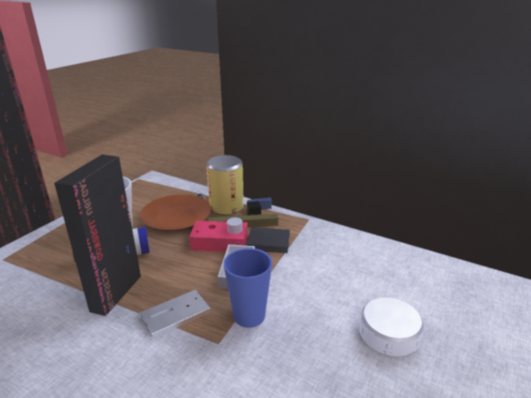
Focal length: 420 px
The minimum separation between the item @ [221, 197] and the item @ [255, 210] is 13 mm.
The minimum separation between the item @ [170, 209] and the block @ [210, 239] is 8 mm.
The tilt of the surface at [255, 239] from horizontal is 0 degrees.
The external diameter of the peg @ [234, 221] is 28 mm.
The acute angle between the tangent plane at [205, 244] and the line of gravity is 0 degrees.
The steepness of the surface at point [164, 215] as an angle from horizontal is 0 degrees.
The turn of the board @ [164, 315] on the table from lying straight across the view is 34 degrees.
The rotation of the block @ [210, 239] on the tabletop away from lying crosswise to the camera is 4 degrees.
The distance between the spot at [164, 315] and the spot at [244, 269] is 136 mm.
